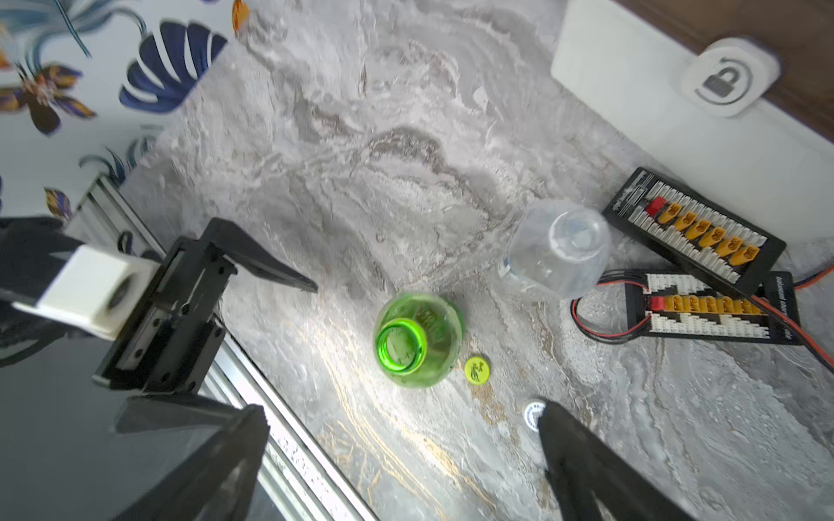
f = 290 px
Prompt: Do I correct left or right to get aligned with the yellow cap? Return JSON.
Response: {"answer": "right"}

Prompt: Tell me the along-axis distance from the gripper's tips to the yellow cap. [m] Return JSON.
Response: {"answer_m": 0.191}

